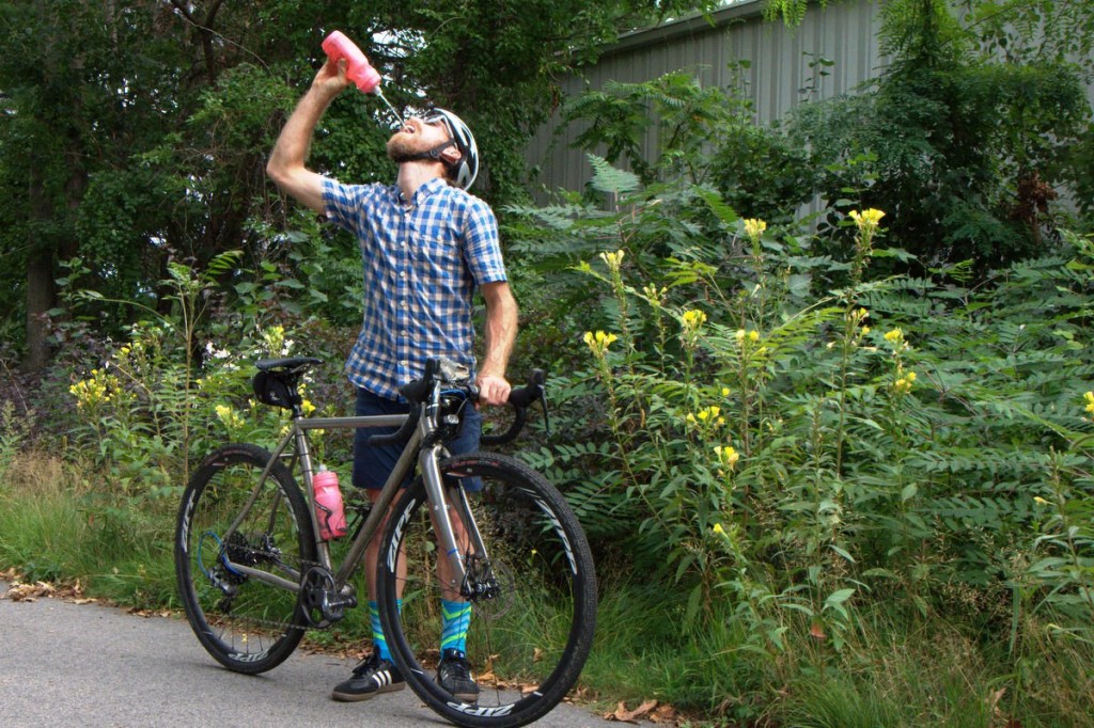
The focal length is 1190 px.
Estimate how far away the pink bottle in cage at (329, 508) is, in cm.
462.9
